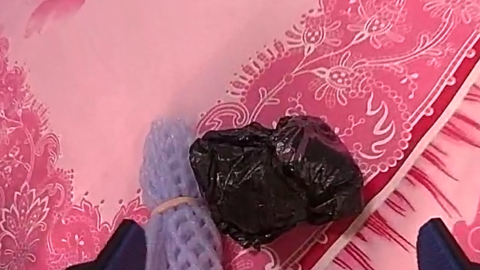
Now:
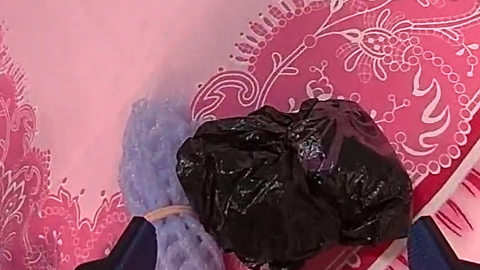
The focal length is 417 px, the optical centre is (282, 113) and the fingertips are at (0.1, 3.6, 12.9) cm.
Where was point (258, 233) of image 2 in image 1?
[248, 205]
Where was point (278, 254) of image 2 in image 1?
[262, 221]
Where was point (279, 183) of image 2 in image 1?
[262, 166]
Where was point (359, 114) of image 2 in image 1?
[322, 125]
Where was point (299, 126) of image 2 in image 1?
[276, 132]
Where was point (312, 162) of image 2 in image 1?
[286, 155]
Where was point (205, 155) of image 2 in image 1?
[210, 149]
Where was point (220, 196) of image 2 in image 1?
[220, 177]
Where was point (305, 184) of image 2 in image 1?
[281, 170]
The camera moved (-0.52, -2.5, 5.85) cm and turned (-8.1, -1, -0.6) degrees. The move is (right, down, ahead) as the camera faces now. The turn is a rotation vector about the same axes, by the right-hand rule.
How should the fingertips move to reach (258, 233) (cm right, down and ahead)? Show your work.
In image 1: (248, 205)
Lens distortion: small
With the camera's turn undone = (248, 205) rotated by (8.1, 1, 0.6) degrees = (255, 144)
Parallax in y = 144 - 233 = -89 px
Pixels from centre = 144 - 113 = 31 px
Depth = (focal length * move down - pixels from centre * move ahead) / parallax = (417 * (-2.5) - 31 * 5.85) / (-89) = (-1042.5 - 181.35) / (-89) = -1223.85 / (-89) = 13.8 cm
Right of the camera ~ -0.8 cm
Down from the camera ~ 4.1 cm
From the fingertips = (right, down, depth) - fingertips = (-0.8, 4.1, 13.8) - (0.1, 3.6, 12.9) = (-0.9, 0.5, 0.9) cm
Would closing now pinch that exact spot? maybe
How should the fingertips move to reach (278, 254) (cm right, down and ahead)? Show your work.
In image 1: (262, 221)
Lens distortion: small
With the camera's turn undone = (262, 221) rotated by (8.1, 1, 0.6) degrees = (269, 160)
Parallax in y = 160 - 254 = -94 px
Pixels from centre = 160 - 113 = 47 px
Depth = (focal length * move down - pixels from centre * move ahead) / parallax = (417 * (-2.5) - 47 * 5.85) / (-94) = (-1042.5 - 274.95) / (-94) = -1317.45 / (-94) = 14.0 cm
Right of the camera ~ -0.2 cm
Down from the camera ~ 5.0 cm
From the fingertips = (right, down, depth) - fingertips = (-0.2, 5.0, 14.0) - (0.1, 3.6, 12.9) = (-0.3, 1.4, 1.1) cm
Would closing now pinch that exact spot? maybe
